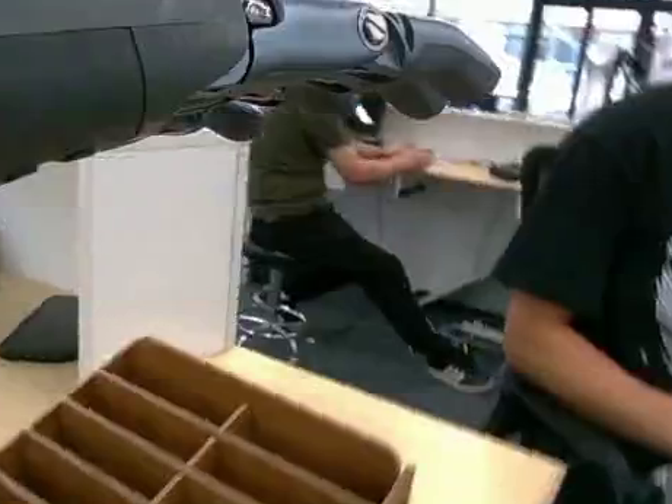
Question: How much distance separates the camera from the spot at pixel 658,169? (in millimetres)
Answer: 607 mm from the camera.

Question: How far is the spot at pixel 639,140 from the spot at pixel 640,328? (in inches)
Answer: I get 7.3 in.

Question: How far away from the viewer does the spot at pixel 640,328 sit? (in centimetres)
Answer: I'd estimate 62.9 cm.

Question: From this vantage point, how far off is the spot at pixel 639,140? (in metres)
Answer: I'd say 0.614 m.

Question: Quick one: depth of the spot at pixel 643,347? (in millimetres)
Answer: It's 631 mm away.

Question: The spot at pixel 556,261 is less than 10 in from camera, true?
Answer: no

